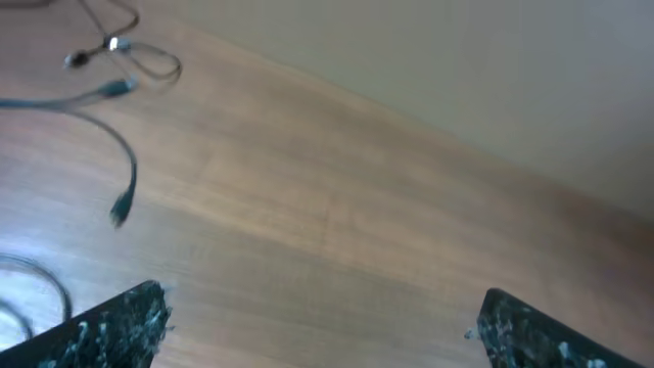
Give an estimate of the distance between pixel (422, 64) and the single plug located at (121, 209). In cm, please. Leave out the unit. 53.2
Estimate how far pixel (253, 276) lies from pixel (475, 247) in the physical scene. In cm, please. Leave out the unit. 34.2
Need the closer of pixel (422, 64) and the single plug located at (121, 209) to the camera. single plug located at (121, 209)
